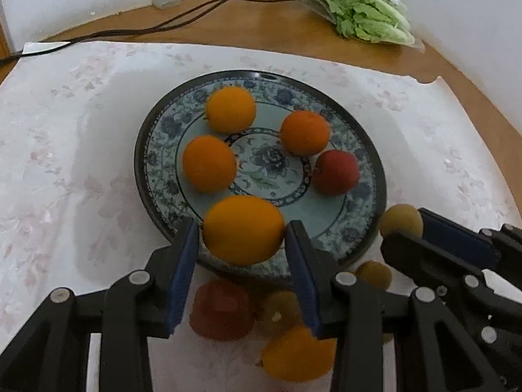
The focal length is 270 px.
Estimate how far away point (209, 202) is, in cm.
16.3
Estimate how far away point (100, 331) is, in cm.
6.3
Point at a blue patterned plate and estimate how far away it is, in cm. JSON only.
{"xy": [361, 208], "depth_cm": 17.1}
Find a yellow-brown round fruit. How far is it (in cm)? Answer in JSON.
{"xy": [399, 219], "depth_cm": 11.3}
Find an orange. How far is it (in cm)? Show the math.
Location: (243, 228)
Edge pixels: (243, 195), (243, 266)
Size in pixels = 266 − 195 = 71 px
True size ≈ 3.2 cm
Distance = focal length × true size ÷ size in pixels = 270 × 3.2 ÷ 71 = 12.2 cm
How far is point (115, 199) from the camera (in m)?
0.158
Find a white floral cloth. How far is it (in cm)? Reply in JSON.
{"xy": [28, 164], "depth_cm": 15.8}
